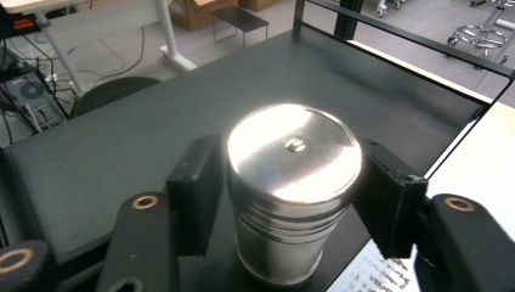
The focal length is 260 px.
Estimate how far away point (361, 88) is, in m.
0.229
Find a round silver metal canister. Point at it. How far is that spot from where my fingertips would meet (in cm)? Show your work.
Where the fingertips would meet: at (280, 163), depth ≈ 11.4 cm
Round silver metal canister: at (294, 150), depth ≈ 7.7 cm
Forward = object depth − fingertip depth = 7.7 − 11.4 = -3.7 cm
Right of the fingertips ≈ 0.1 cm
Down from the fingertips ≈ -0.6 cm
Straight-line distance = √(forward² + right² + down²) = √((-3.7)² + 0.1² + (-0.6)²) = 3.7 cm
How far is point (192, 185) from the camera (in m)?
0.068
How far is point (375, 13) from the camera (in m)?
2.347
